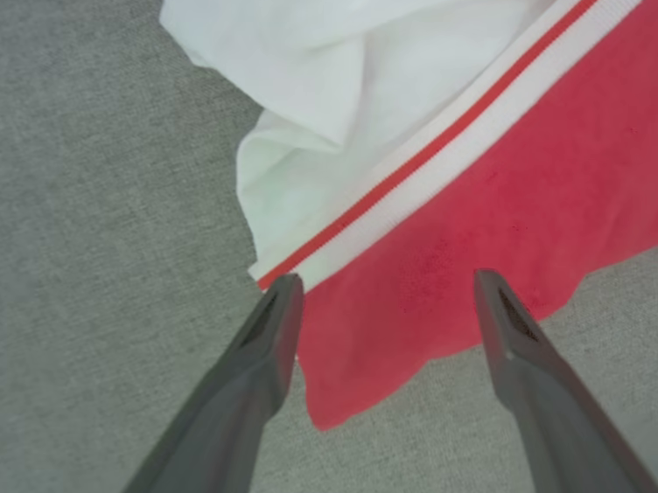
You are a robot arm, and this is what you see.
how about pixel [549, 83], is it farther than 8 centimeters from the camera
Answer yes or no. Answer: Yes
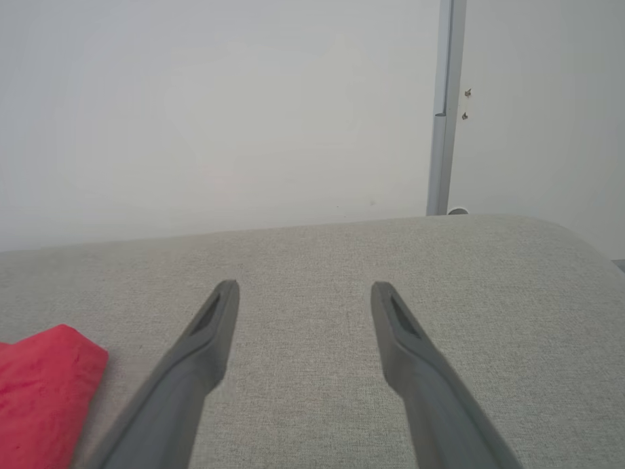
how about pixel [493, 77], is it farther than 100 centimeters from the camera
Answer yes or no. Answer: No
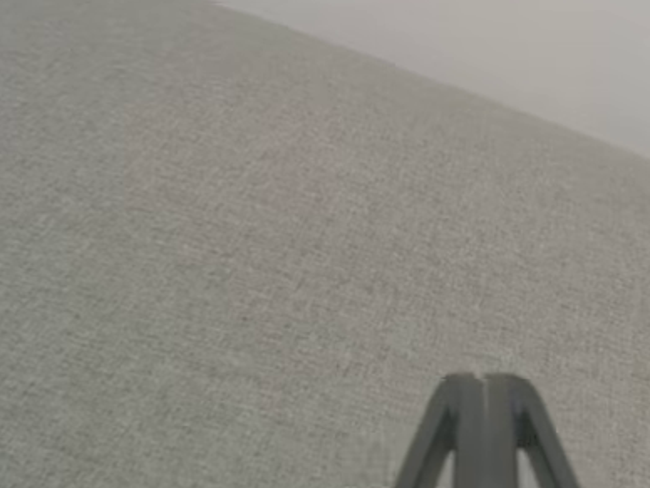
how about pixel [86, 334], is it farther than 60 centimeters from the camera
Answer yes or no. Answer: No
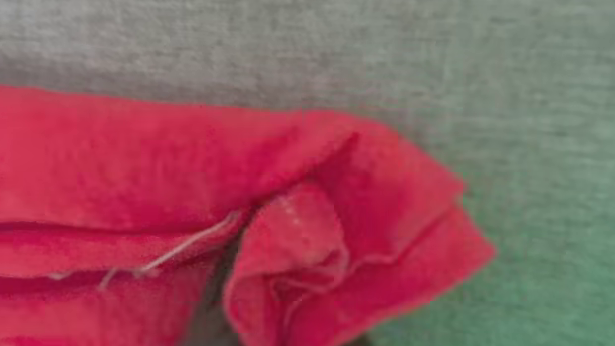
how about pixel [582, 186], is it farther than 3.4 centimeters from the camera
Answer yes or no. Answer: Yes
